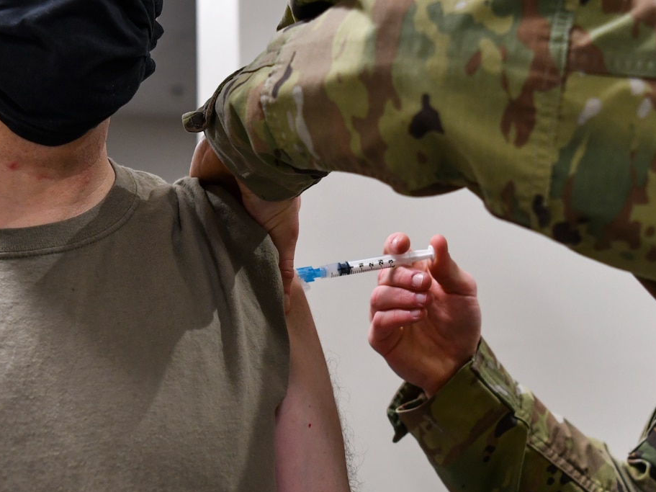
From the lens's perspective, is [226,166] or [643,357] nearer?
[226,166]

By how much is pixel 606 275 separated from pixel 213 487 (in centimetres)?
157

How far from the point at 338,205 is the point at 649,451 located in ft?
2.66

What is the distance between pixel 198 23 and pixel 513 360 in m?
1.07

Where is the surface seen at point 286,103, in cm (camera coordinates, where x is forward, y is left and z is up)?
(83, 4, 13)

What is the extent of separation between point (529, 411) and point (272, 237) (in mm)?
497

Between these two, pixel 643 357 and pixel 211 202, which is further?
pixel 643 357

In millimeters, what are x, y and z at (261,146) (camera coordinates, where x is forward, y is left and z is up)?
(897, 63, 94)

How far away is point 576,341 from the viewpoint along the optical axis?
2323 mm

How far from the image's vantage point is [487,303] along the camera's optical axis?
88.5 inches

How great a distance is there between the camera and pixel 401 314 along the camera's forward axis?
1.39 metres

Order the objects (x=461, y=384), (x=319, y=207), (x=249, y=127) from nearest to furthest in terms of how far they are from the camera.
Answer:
1. (x=249, y=127)
2. (x=461, y=384)
3. (x=319, y=207)

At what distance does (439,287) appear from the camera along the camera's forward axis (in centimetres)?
144

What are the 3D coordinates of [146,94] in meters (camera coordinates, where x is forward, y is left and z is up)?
(5.36, 1.02, 0.86)

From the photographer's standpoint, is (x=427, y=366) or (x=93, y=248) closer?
(x=93, y=248)

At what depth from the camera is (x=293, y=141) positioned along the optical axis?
33.3 inches

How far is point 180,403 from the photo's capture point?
104cm

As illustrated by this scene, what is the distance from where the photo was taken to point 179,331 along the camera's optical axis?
3.57 ft

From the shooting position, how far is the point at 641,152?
0.70 meters

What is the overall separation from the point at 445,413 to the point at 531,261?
0.98 m

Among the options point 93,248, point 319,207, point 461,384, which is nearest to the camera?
point 93,248

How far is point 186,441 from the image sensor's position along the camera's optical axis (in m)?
1.02

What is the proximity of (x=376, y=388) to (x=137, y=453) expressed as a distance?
3.60 feet
